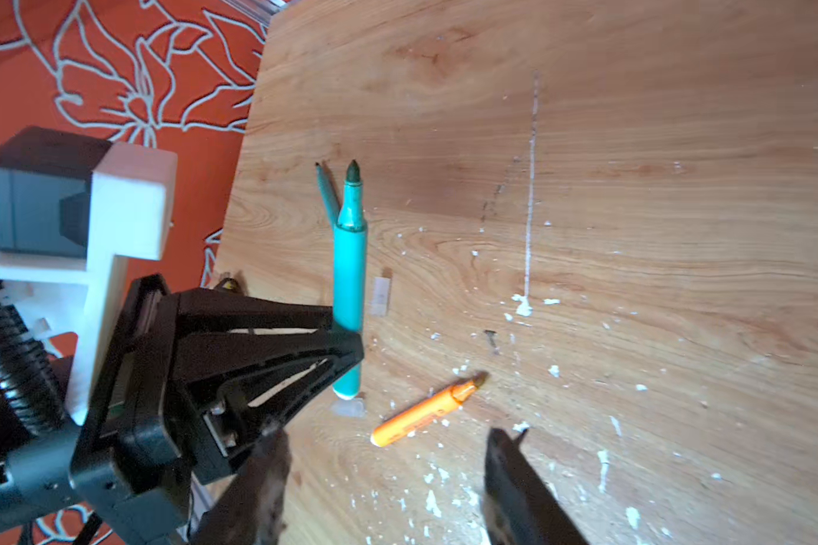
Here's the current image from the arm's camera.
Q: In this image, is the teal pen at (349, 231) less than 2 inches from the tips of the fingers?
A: No
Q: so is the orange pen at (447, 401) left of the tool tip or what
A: No
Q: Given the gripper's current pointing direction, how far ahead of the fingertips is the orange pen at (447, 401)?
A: Approximately 15.3 centimeters
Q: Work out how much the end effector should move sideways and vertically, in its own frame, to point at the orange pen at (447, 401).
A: 5.1 centimeters to the right; 16.4 centimeters down
